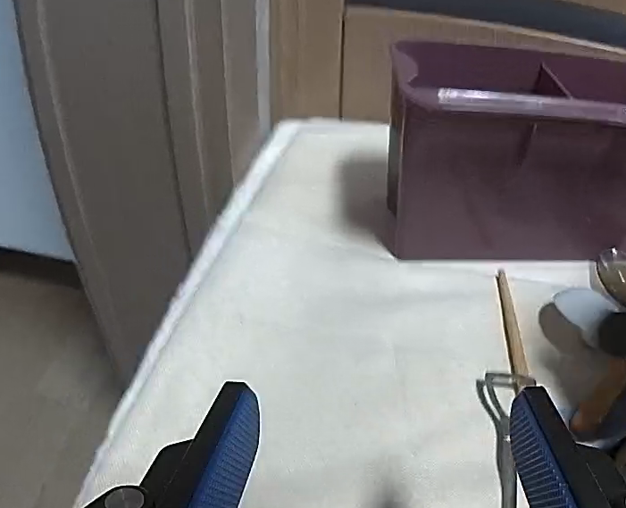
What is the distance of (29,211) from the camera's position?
0.88 metres

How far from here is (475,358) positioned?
0.812 ft

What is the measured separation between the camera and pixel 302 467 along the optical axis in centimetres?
20.4

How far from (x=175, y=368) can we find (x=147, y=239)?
21.3 centimetres

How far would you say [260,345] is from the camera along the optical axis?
253mm

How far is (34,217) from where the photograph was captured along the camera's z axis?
0.89 m

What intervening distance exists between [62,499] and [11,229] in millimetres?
499

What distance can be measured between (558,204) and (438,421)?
5.43 inches

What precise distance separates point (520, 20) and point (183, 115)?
10.28 inches

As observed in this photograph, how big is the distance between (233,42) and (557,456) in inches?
12.19

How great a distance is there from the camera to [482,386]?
235 mm

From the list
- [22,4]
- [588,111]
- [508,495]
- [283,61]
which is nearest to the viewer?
[508,495]

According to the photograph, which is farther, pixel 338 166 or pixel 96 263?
pixel 96 263

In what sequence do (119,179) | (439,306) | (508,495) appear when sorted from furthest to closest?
(119,179), (439,306), (508,495)

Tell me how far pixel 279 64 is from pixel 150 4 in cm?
15.6

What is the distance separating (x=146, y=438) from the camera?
0.21 meters

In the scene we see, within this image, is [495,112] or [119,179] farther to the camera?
[119,179]

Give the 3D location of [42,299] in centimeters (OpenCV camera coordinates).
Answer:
(-55.2, 9.2, 101.8)

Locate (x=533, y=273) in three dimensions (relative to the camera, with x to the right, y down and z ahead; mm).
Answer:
(125, 11, 294)

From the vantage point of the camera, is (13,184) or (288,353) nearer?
(288,353)

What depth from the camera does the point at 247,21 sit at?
33.9 cm

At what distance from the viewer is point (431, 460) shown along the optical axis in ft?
0.68

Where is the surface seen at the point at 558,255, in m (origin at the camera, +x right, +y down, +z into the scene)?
(0.144, 0.001, 0.301)
